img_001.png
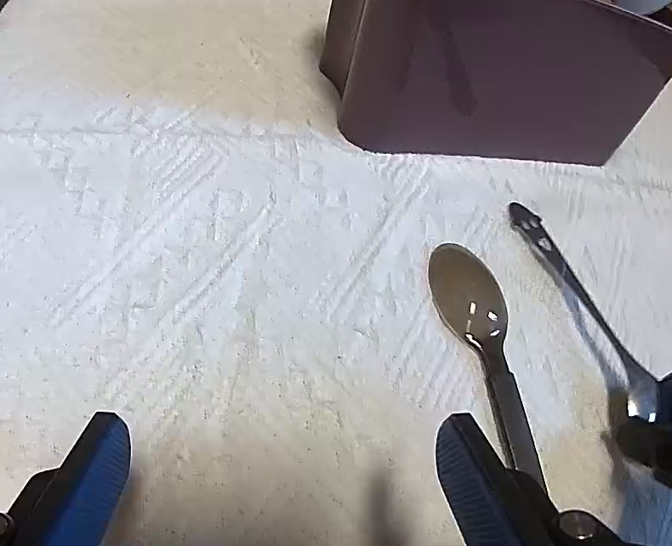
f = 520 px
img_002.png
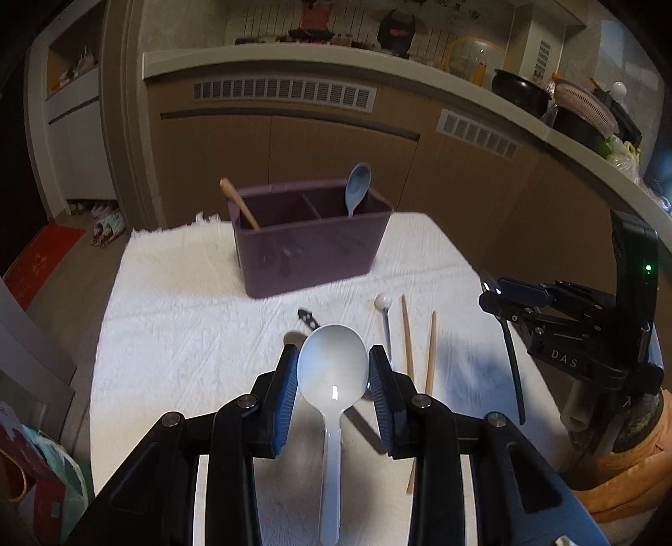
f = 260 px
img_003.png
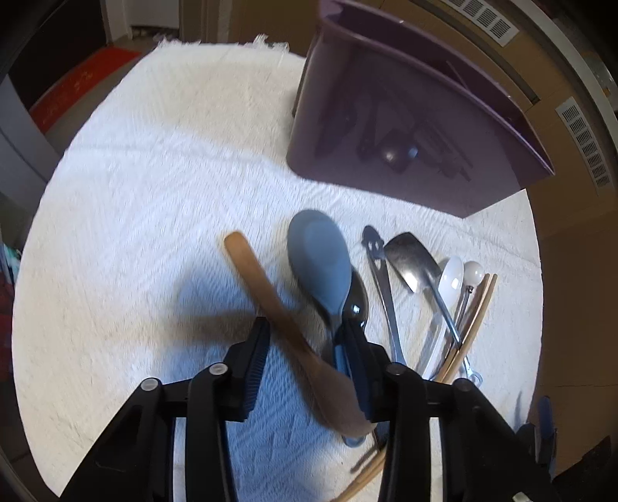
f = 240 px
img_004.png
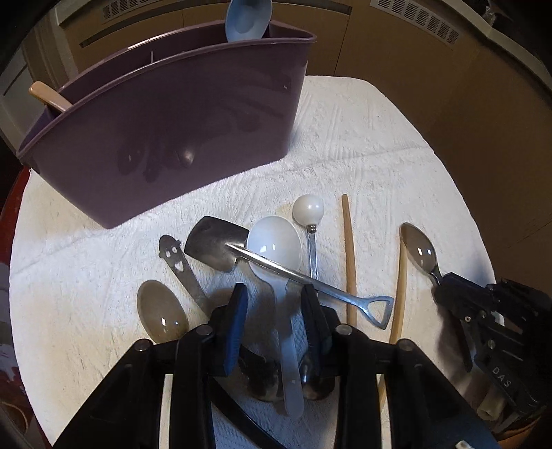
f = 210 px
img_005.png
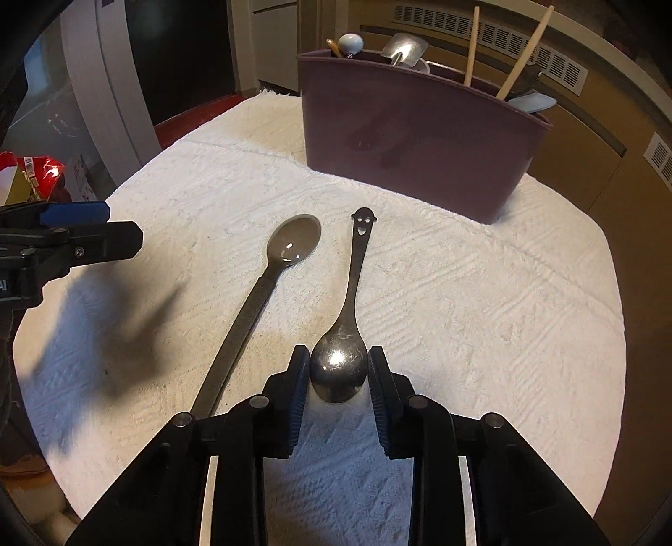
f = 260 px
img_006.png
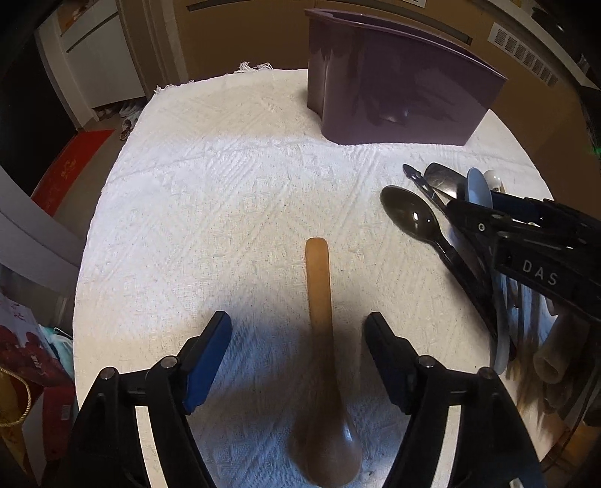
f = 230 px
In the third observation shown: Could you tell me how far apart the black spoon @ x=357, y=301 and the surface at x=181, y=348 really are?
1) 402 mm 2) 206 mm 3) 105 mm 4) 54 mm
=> 3
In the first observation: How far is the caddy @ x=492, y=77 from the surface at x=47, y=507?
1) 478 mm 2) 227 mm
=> 2
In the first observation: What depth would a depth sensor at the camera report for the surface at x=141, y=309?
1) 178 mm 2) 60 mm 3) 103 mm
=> 1
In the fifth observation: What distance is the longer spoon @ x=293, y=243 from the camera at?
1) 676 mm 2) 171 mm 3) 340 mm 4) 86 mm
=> 2
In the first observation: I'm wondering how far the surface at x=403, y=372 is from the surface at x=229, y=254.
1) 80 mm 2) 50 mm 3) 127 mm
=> 1
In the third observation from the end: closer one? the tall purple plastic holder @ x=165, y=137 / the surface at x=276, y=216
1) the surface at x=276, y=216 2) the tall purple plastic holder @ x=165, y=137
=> 2
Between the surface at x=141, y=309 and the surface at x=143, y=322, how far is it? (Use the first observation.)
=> 5 mm
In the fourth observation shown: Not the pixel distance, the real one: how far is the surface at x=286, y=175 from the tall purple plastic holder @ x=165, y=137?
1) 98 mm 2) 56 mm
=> 1
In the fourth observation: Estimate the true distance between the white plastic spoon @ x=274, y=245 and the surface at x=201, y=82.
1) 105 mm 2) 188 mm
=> 1
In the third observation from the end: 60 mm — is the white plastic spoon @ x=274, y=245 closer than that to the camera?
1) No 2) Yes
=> 1
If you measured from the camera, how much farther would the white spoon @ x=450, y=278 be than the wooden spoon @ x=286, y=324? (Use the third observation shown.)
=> 32 mm
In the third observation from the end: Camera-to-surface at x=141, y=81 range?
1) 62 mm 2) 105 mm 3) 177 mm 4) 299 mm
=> 1
